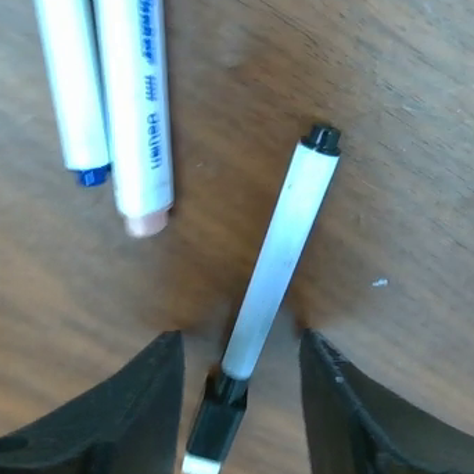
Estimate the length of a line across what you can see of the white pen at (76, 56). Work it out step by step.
Real size ~ 1.1 cm
Edges: (46, 62), (96, 53)
Size in pixels = sqrt((96 - 46)**2 + (62 - 53)**2) = 51 px
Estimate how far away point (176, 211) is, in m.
0.14
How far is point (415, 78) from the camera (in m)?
0.12
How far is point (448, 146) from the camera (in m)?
0.13
